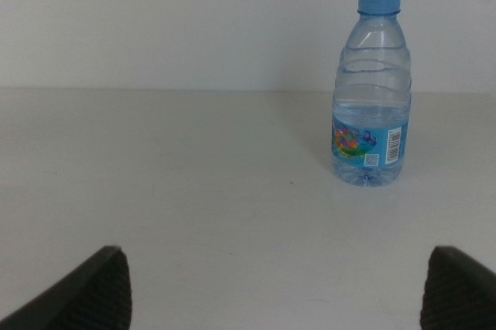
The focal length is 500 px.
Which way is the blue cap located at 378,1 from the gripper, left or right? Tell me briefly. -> To grasp the blue cap located at 378,1, the jaws have to slide right.
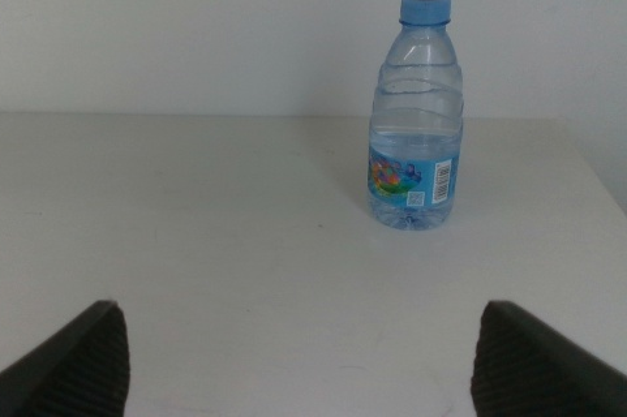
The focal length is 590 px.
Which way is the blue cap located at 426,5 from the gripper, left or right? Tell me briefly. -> To grasp the blue cap located at 426,5, the jaws have to slide right.
